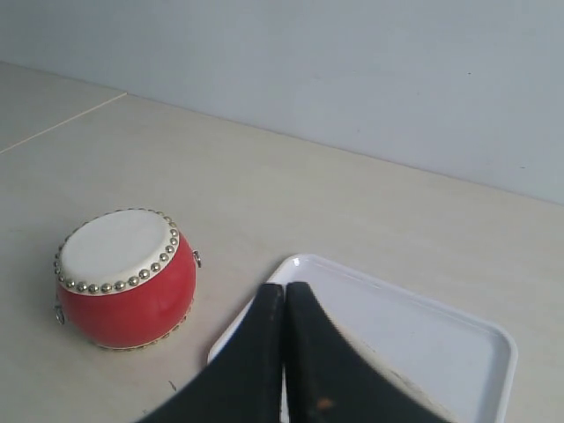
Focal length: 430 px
Not the pixel distance, the real one: how far is pixel <322, 92> from pixel <383, 245>? Tell me briefly.
Approximately 0.292m.
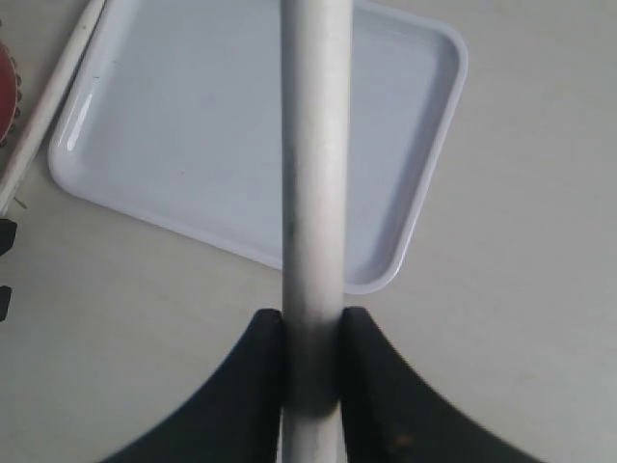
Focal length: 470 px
Not the pixel distance, the real one: how far is pixel <519, 336> from pixel <567, 15>? Tell me briefly.
Approximately 0.217m.
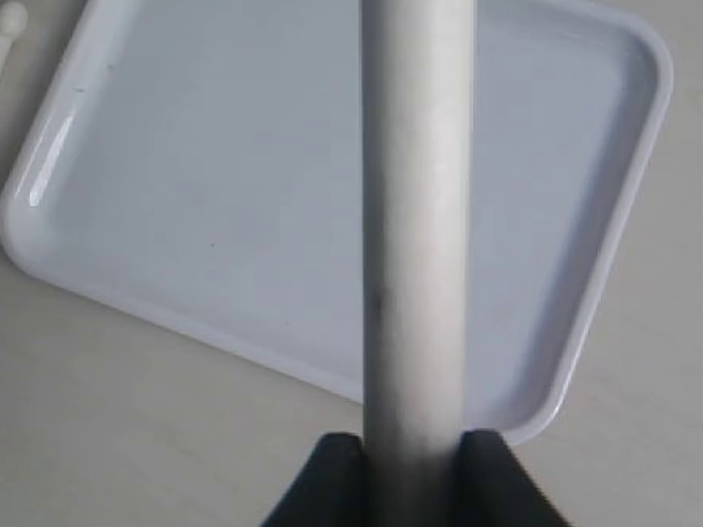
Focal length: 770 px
Not the pixel distance, the real one: how far is pixel <25, 420> from pixel <683, 221>? Tell me briefly.
Approximately 0.296m.
